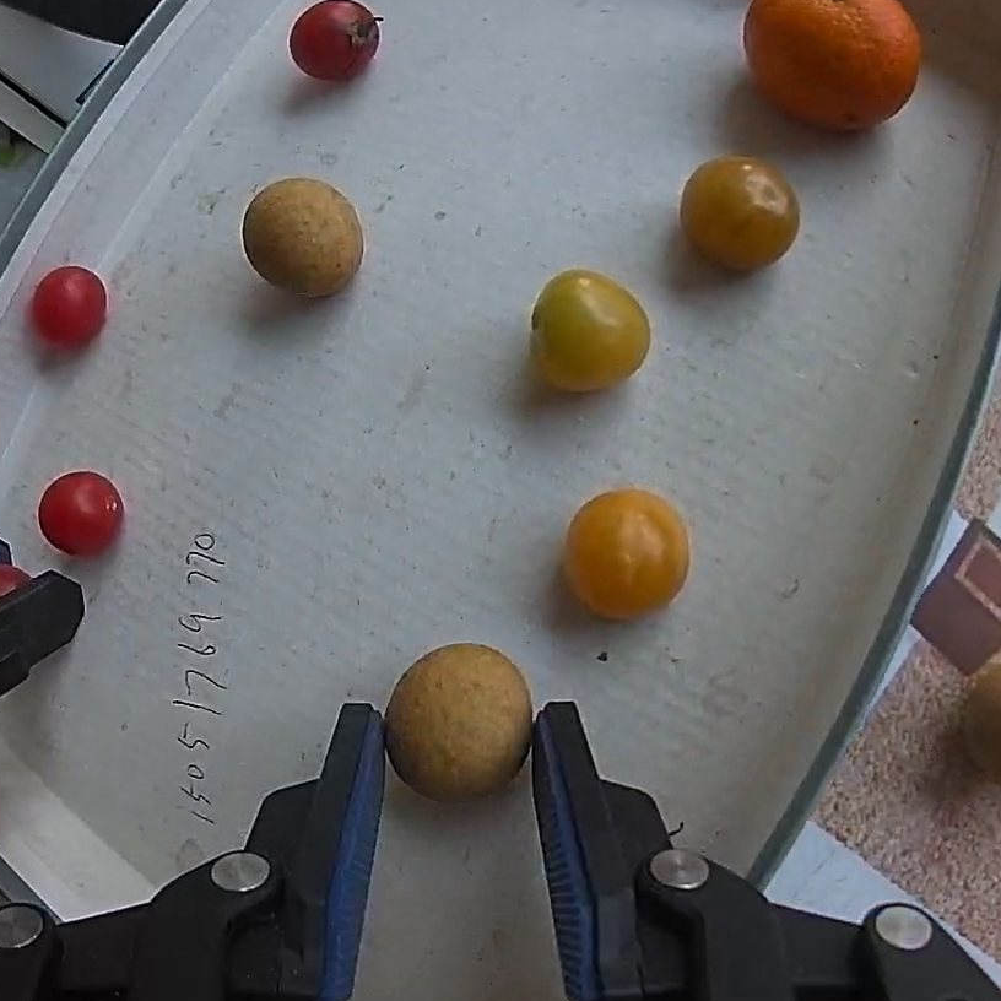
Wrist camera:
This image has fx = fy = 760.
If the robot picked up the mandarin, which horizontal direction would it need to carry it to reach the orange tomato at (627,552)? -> left
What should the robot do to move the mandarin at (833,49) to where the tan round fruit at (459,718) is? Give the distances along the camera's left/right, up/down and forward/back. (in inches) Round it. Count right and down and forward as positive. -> (-3, 5, 0)
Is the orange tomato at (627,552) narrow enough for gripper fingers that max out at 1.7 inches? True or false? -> true
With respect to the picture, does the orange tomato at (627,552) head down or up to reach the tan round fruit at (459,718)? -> down
